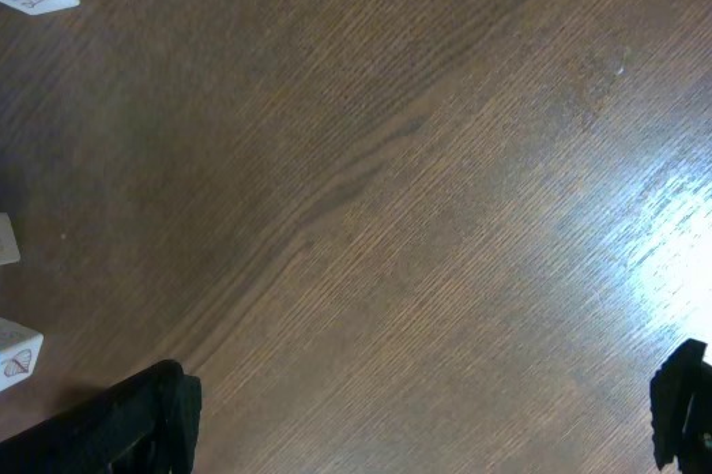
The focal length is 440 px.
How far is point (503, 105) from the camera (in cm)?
25.5
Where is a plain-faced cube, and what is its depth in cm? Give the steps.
Pixel: (7, 343)
Edges: (8, 322), (8, 386)
Size in pixels = 386 - 322 = 64 px
Physical size ~ 3.7 cm
Distance from the camera = focal length * physical size / size in pixels = 440 * 3.7 / 64 = 25.4 cm
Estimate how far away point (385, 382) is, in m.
0.275
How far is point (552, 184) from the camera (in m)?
0.260
